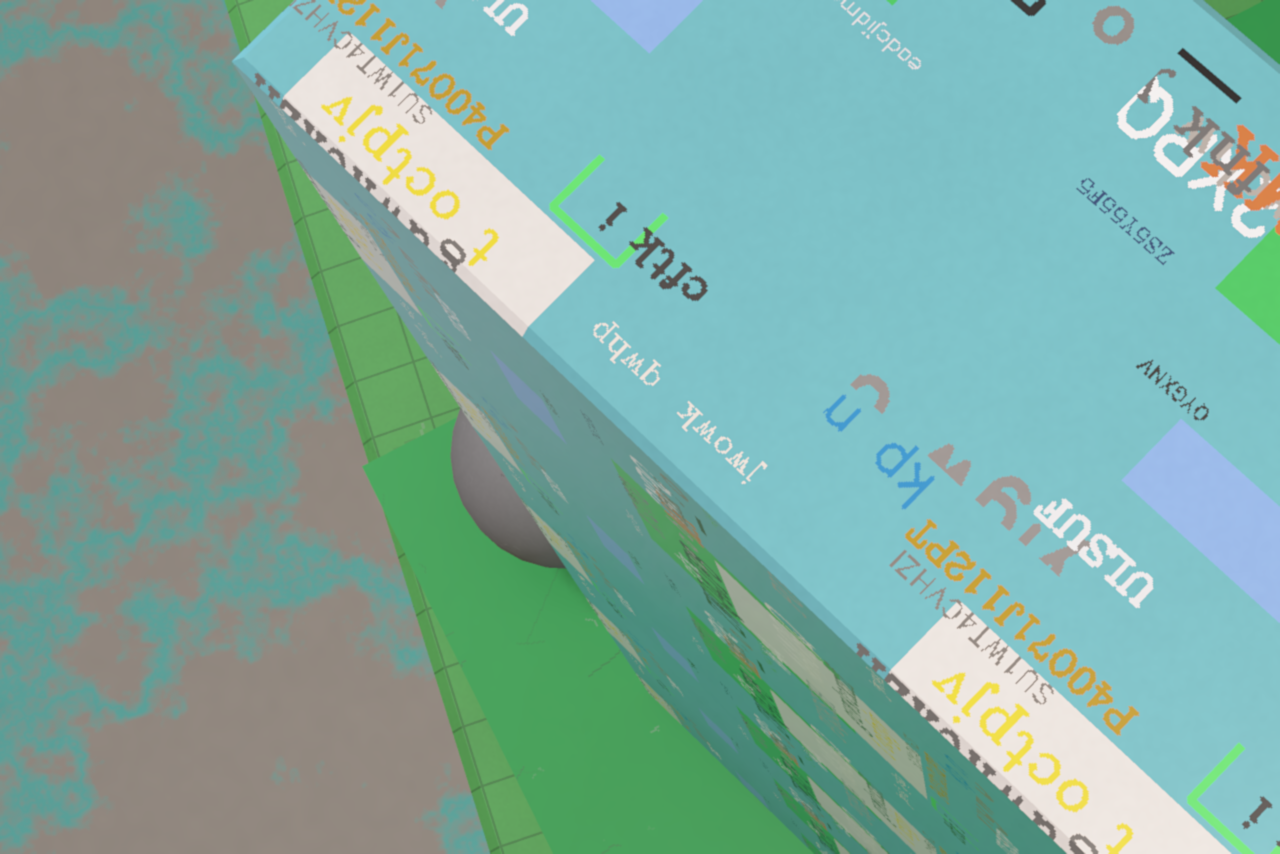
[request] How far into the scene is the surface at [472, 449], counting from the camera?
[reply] 0.520 metres
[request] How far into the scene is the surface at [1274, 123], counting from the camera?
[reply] 0.236 metres
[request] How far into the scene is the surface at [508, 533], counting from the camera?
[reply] 0.521 metres
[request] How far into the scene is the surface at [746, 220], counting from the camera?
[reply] 0.238 metres
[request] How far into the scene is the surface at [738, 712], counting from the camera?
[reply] 0.391 metres
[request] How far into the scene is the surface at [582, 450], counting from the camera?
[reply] 0.274 metres
